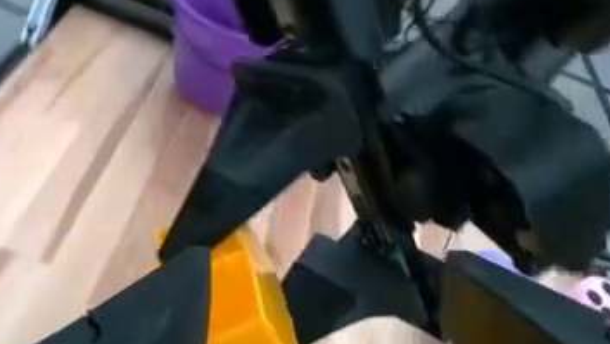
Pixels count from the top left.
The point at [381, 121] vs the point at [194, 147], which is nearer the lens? the point at [381, 121]
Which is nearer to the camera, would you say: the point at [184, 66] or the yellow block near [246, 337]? the yellow block near [246, 337]
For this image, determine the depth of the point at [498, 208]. 8.1 inches
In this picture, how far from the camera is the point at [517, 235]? 8.0 inches
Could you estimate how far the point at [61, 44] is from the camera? 26.4 inches
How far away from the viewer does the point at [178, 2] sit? 22.6 inches
